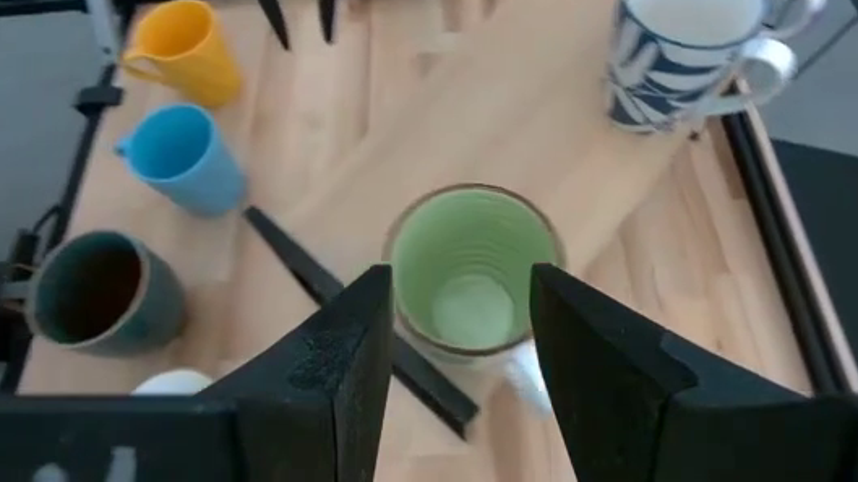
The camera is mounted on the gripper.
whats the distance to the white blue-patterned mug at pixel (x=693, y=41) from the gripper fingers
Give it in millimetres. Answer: about 275 millimetres
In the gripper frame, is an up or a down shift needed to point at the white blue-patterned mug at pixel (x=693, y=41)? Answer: up
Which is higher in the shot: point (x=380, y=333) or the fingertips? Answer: the fingertips
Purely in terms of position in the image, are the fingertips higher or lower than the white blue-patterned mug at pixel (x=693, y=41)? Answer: lower
